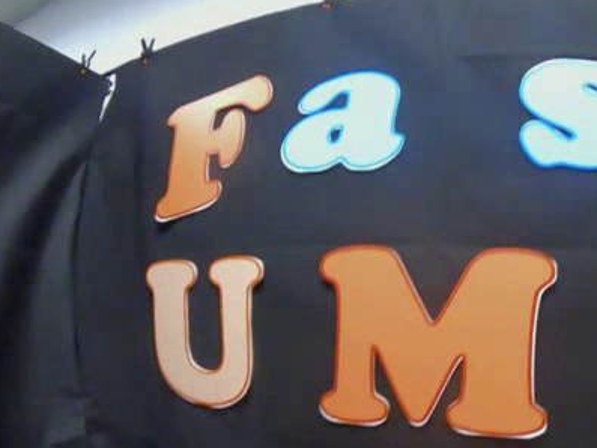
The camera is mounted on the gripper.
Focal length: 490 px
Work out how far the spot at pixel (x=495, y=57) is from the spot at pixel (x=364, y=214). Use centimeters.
about 36.8 cm

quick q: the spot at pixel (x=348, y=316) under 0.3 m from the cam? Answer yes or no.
no

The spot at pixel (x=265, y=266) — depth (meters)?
about 0.861 m

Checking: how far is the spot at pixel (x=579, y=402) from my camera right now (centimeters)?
about 54.2 cm

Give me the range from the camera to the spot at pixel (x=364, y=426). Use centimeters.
about 70.6 cm

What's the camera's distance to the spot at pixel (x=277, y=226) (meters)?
about 0.868 m

